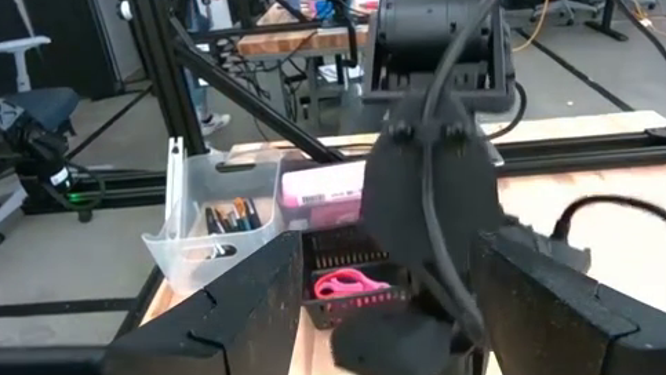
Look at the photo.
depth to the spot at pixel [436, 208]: 7.6 inches
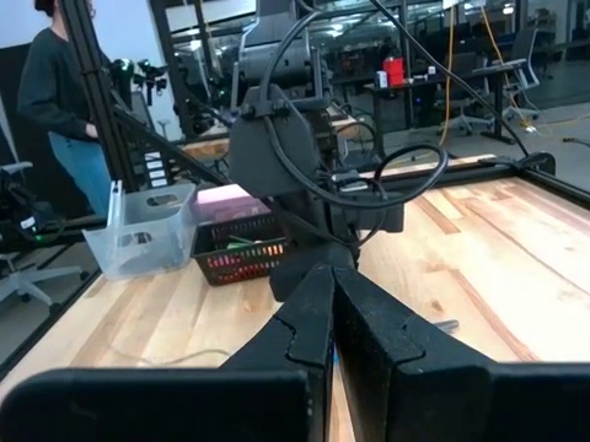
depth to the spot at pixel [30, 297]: 99.4 inches
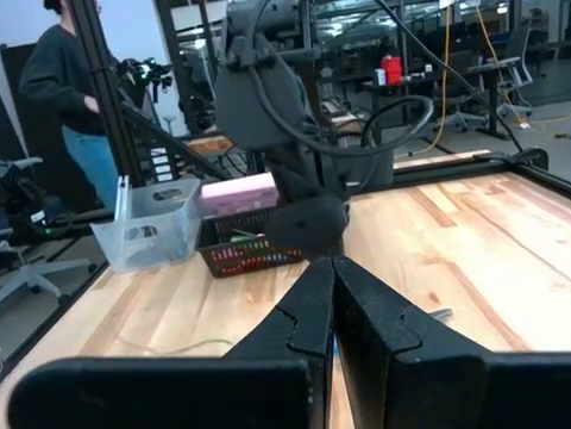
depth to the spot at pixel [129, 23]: 140.2 inches
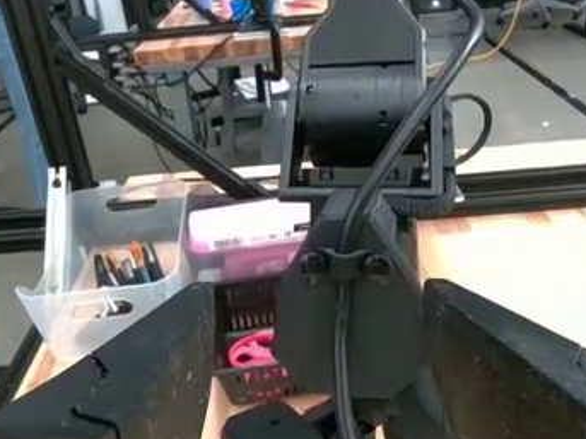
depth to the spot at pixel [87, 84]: 23.2 inches
